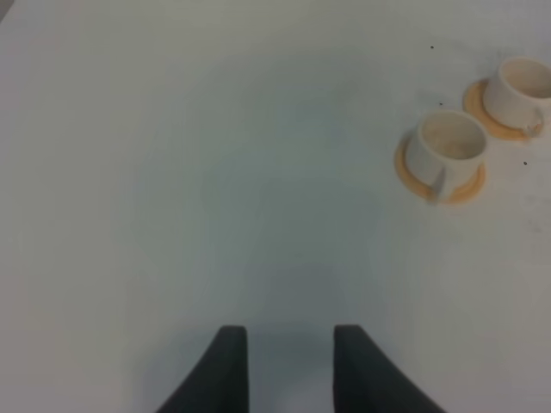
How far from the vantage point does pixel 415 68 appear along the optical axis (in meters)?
0.422

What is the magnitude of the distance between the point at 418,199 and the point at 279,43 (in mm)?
176

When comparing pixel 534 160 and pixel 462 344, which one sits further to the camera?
pixel 534 160

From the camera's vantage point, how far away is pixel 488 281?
0.322m

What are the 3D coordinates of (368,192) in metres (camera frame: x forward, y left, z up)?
(0.353, -0.063, 0.008)

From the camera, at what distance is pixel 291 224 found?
336 millimetres

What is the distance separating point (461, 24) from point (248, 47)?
188mm

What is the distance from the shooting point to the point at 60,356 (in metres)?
0.284

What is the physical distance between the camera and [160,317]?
0.980 feet

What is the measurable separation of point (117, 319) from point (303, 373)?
0.108 m

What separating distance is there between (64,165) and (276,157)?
0.143m

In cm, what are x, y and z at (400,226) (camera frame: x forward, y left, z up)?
(33.9, -8.2, -1.5)

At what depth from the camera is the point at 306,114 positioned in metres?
0.389

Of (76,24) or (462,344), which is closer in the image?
(462,344)

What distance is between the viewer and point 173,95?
39.2 centimetres

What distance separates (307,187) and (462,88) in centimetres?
15.9

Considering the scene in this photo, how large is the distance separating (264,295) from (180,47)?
222mm

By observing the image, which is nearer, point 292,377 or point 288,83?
point 292,377

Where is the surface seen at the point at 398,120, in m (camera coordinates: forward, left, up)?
(0.390, -0.092, 0.062)

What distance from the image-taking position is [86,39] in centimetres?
42.1

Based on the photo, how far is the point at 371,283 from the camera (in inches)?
12.45
